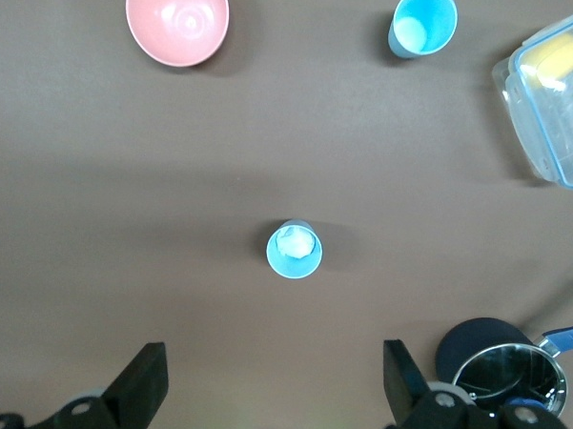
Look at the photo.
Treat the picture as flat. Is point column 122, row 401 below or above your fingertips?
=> Point column 122, row 401 appears below the fingertips in the picture.
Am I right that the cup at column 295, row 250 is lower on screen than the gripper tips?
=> No.
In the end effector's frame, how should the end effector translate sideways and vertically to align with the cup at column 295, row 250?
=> To center the cup at column 295, row 250 on the tool axis, the gripper moves 0.6 cm right and 4.8 cm down.
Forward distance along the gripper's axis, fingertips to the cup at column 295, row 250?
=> The cup at column 295, row 250 is 40.5 cm ahead.
